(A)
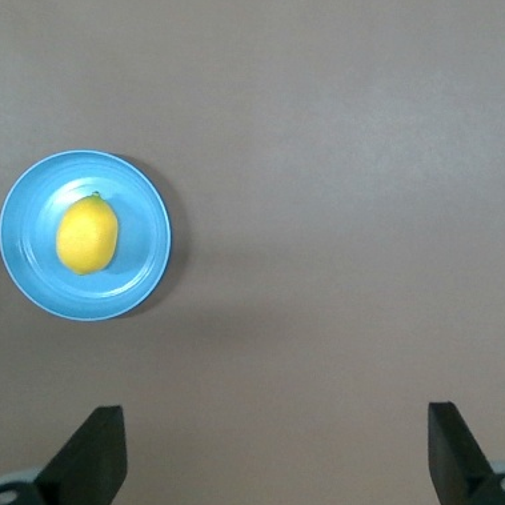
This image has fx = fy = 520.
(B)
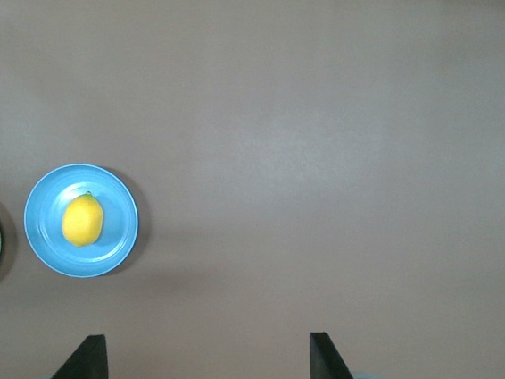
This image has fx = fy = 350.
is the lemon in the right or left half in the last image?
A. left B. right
A
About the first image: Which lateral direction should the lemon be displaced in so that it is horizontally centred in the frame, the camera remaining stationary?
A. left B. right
B
